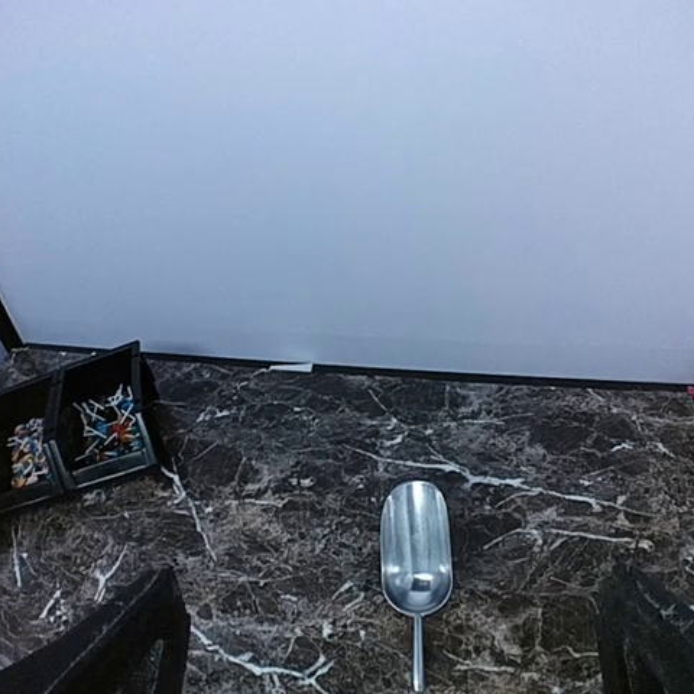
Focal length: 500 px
Operator: Say whether the shiny metal scoop is less than 41cm from the pincer tips.
Robot: yes
